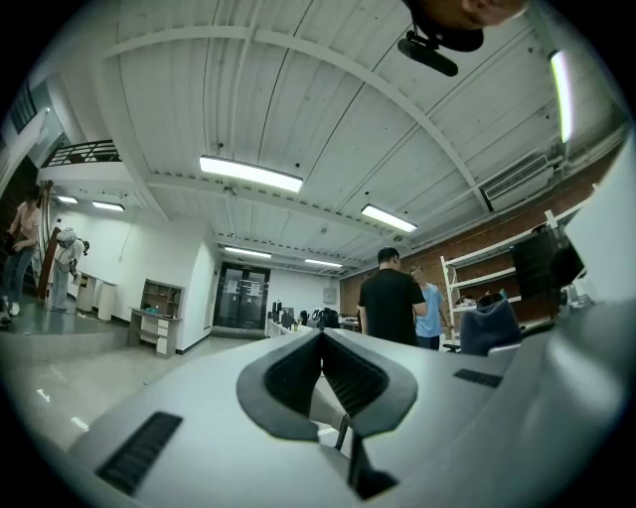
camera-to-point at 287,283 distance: 5.2 m
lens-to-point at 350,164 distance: 1.8 m
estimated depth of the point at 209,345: 2.9 m
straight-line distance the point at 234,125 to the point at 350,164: 1.4 m
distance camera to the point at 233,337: 4.2 m
